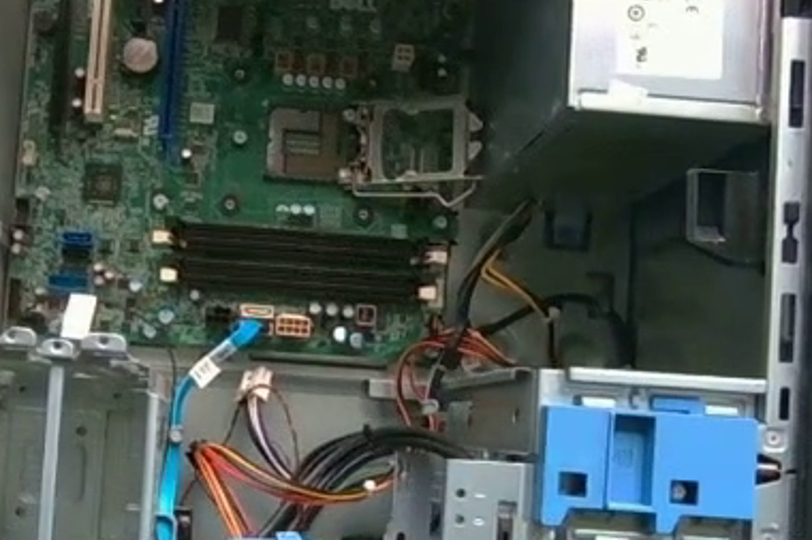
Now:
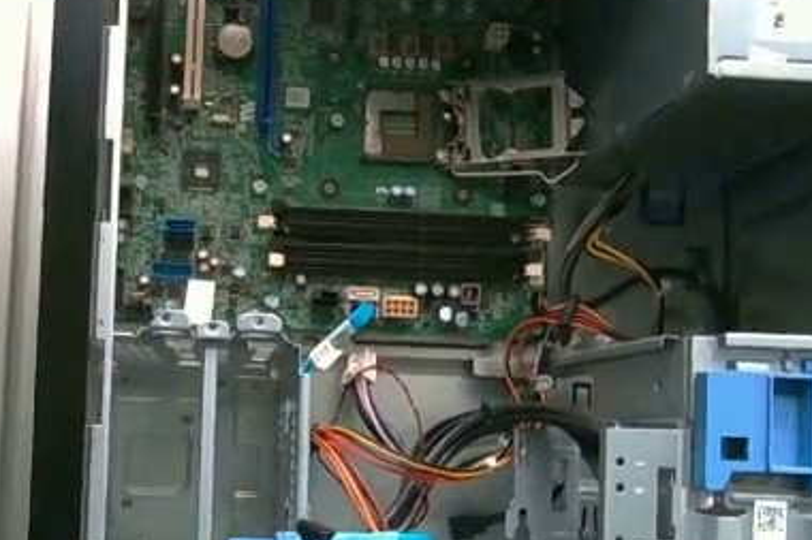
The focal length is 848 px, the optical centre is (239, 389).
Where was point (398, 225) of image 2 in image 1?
[296, 243]
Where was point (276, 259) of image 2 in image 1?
[168, 274]
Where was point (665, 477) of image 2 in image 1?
[506, 510]
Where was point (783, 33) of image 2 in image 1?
[645, 67]
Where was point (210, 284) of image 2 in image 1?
[91, 299]
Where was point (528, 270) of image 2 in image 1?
[423, 293]
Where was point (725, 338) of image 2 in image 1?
[572, 372]
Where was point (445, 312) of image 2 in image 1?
[339, 332]
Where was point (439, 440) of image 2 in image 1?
[320, 462]
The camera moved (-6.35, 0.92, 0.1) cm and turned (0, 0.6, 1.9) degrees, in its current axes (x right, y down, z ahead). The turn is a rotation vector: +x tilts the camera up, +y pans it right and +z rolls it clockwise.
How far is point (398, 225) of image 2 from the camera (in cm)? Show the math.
Same point in image 1: (296, 243)
Lens distortion: small
Corrected for the turn = (296, 243) rotated by (0, -0.6, -1.9) degrees = (282, 241)
Parallax in x = 282 - 398 = -116 px
Pixels from centre = 282 - 239 = 43 px
Depth = (focal length * move right - pixels from centre * move ahead) / parallax = (848 * (-6.35) - 43 * 0.1) / (-116) = (-5384.8 - 4.3) / (-116) = -5389.1 / (-116) = 46.5 cm
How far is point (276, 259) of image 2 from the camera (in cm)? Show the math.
Same point in image 1: (168, 274)
Lens distortion: small
Corrected for the turn = (168, 274) rotated by (0, -0.6, -1.9) degrees = (155, 276)
Parallax in x = 155 - 276 = -121 px
Pixels from centre = 155 - 239 = -84 px
Depth = (focal length * move right - pixels from centre * move ahead) / parallax = (848 * (-6.35) - (-84) * 0.1) / (-121) = (-5384.8 - (-8.4)) / (-121) = -5376.4 / (-121) = 44.4 cm
